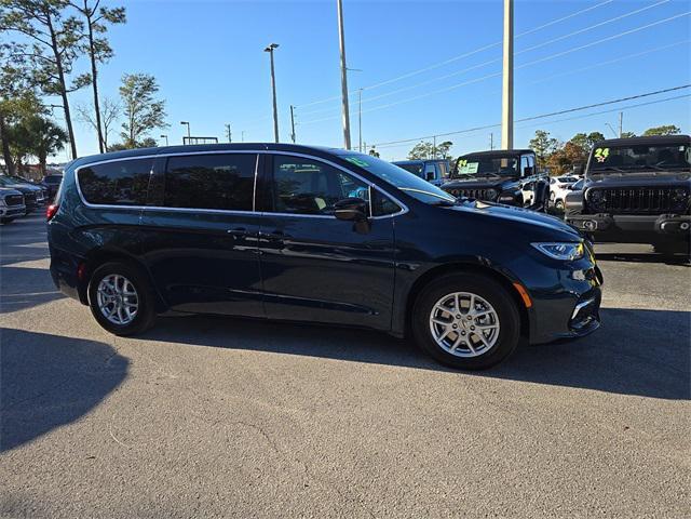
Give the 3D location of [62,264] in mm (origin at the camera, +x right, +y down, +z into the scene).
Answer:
(-2914, 50, 5305)

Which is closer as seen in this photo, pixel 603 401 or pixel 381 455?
pixel 381 455

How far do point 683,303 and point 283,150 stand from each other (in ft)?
15.6

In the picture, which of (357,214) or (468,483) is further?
(357,214)

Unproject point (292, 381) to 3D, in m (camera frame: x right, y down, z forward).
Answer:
(-0.41, 0.94, 3.98)

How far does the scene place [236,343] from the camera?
4875 millimetres

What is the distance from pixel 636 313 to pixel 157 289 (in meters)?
4.95

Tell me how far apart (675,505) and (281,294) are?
3.07m

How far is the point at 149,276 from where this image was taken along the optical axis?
16.2 feet

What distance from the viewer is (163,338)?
5.07m

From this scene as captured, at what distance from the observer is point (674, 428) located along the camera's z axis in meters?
3.15

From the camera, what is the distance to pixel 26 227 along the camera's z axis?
16.8 m

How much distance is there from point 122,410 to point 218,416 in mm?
700

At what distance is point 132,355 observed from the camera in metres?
4.63

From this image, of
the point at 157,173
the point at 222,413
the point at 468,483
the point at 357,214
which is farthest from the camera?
the point at 157,173

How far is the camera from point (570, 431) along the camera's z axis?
10.3 ft

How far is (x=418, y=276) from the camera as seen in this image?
4.07 metres

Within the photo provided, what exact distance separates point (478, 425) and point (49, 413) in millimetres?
2885

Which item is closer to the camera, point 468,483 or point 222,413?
point 468,483

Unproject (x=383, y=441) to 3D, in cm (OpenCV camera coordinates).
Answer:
(23, 109, 309)

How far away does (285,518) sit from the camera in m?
2.44

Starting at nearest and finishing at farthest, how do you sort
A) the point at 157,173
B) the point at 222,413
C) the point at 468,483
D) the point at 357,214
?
the point at 468,483 → the point at 222,413 → the point at 357,214 → the point at 157,173

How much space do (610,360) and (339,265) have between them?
235cm
